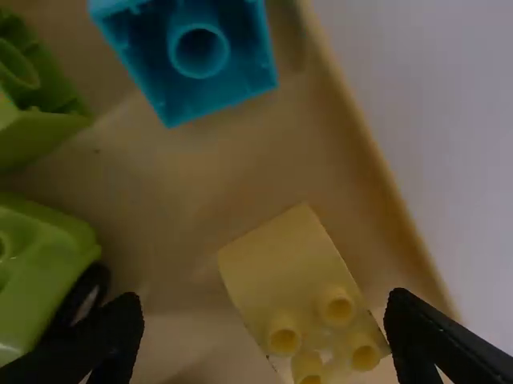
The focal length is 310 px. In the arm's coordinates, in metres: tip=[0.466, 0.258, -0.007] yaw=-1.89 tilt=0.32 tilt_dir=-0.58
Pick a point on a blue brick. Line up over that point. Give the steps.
Blue brick: pixel (196, 57)
Spot straight below the gripper: (264, 308)
Gap right in the picture: about -0.017 m
Gap up in the picture: about 0.070 m
Picture right, in the arm's axes = (cos(yaw), sin(yaw)) = (cos(-1.89), sin(-1.89)) = (-0.314, -0.949)
Picture up, in the arm's axes = (-sin(yaw), cos(yaw)) = (0.949, -0.314)
Move = gap right * picture right + gap up * picture up = -0.017 * (-0.314, -0.949) + 0.070 * (0.949, -0.314) = (0.072, -0.006) m
Target = tip + move = (0.466, 0.258) + (0.072, -0.006) = (0.538, 0.252) m
Distance to move = sqrt(0.072^2 + (-0.006)^2) = 0.072 m
Lined up before moving (within 0.02 m)? 0.072 >= 0.02, so no
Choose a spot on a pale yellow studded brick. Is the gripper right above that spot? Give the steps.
Pale yellow studded brick: pixel (280, 261)
Spot straight below the gripper: (264, 308)
Gap right in the picture: about 0.004 m
Gap up in the picture: about 0.015 m
Picture right, in the arm's axes = (cos(yaw), sin(yaw)) = (cos(-1.89), sin(-1.89)) = (-0.314, -0.949)
Picture up, in the arm's axes = (-sin(yaw), cos(yaw)) = (0.949, -0.314)
Move = gap right * picture right + gap up * picture up = 0.004 * (-0.314, -0.949) + 0.015 * (0.949, -0.314) = (0.013, -0.009) m
Target = tip + move = (0.466, 0.258) + (0.013, -0.009) = (0.479, 0.249) m
Distance to move = sqrt(0.013^2 + (-0.009)^2) = 0.016 m
Lined up (within 0.02 m)? 0.016 < 0.02, so yes
